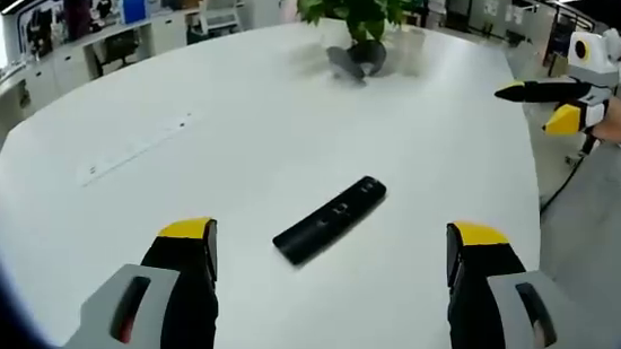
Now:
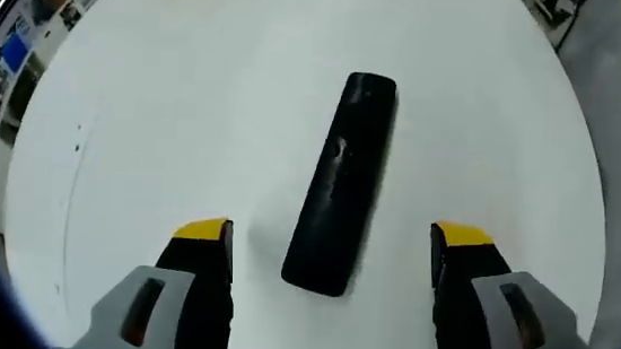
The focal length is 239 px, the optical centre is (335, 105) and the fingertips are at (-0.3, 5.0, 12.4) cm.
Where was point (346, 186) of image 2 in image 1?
[331, 226]
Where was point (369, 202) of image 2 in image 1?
[328, 242]
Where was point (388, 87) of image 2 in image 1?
[381, 190]
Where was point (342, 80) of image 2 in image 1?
[360, 178]
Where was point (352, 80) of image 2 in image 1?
[363, 179]
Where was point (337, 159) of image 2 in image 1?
[337, 211]
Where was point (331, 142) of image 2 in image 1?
[335, 202]
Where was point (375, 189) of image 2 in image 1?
[336, 237]
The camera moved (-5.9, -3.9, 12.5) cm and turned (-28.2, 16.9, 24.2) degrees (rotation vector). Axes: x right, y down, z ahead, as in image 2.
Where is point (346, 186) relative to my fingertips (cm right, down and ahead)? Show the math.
Match in image 1: (331, 226)
Lens distortion: too large to triangulate
Estimated depth ≈ 13.1 cm
Right of the camera ≈ 0.6 cm
Down from the camera ≈ 4.6 cm
From the fingertips = (right, down, depth) - fingertips = (0.6, 4.6, 13.1) - (-0.3, 5.0, 12.4) = (0.9, -0.4, 0.7) cm
Would the fingertips close on that exact spot? maybe
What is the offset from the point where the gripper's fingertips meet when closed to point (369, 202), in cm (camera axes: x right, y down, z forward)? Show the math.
Match in image 1: (328, 242)
Lens distortion: too large to triangulate
Estimated depth ≈ 13.0 cm
Right of the camera ≈ 2.0 cm
Down from the camera ≈ 5.7 cm
From the fingertips = (right, down, depth) - fingertips = (2.0, 5.7, 13.0) - (-0.3, 5.0, 12.4) = (2.3, 0.7, 0.6) cm
Would the fingertips close on that exact spot? maybe
